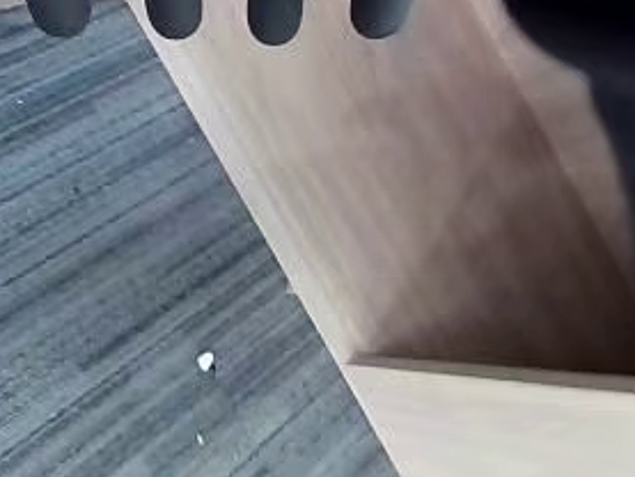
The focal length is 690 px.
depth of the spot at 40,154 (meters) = 0.597
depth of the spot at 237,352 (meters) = 0.679
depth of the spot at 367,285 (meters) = 0.691
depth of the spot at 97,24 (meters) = 0.637
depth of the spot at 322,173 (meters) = 0.676
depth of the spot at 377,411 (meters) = 0.708
